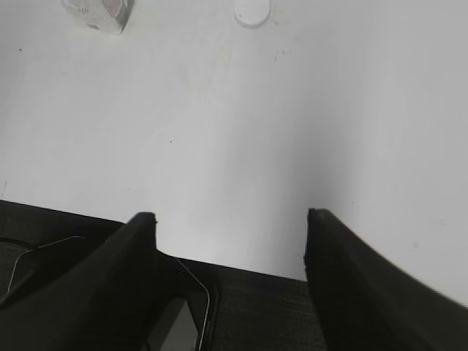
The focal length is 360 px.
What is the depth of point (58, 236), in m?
1.030
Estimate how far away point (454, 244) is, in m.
0.364
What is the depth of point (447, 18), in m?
0.392
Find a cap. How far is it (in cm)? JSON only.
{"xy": [252, 12], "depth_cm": 39.1}
